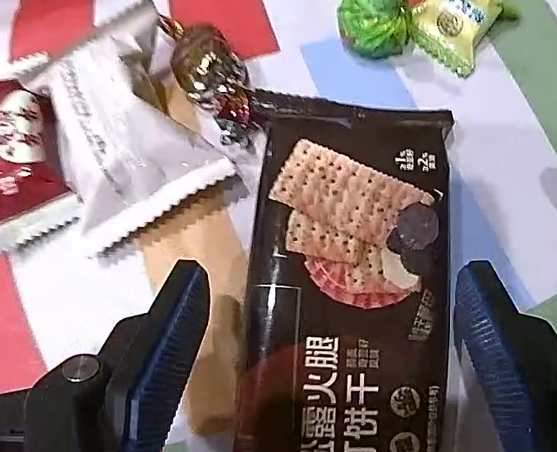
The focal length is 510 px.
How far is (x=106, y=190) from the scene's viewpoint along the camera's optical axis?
14.1 centimetres

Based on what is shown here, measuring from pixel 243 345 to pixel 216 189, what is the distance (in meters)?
0.050

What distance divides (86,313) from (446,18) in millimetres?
152

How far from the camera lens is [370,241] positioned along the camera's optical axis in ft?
0.426

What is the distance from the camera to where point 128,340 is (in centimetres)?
9.2

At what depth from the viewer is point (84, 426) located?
71 millimetres

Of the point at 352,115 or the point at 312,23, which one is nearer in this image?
the point at 352,115

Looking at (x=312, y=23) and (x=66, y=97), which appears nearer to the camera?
(x=66, y=97)

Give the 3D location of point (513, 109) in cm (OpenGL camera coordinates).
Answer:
(8.1, 3.8, -15.9)

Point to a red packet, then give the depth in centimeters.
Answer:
(16,157), 13.9 centimeters

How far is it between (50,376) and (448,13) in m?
0.160

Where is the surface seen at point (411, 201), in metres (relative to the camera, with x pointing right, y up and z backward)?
(0.036, 0.006, -0.134)

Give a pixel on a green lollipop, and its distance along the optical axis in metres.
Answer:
[375, 21], 0.148 metres

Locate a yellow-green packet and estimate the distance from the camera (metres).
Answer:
(457, 16), 0.157 metres

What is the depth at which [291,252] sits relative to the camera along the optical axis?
128mm

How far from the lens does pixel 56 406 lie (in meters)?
0.073

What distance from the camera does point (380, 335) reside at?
0.401 feet

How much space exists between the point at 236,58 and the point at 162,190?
0.048m

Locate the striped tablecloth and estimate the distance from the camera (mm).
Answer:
[544,239], 145 mm

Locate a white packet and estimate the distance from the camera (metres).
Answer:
(123, 132), 0.135 metres

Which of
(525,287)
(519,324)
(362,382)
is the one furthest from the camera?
(525,287)

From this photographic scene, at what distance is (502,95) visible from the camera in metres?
0.160

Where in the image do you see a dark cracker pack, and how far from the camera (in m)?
[346,297], 0.125 m
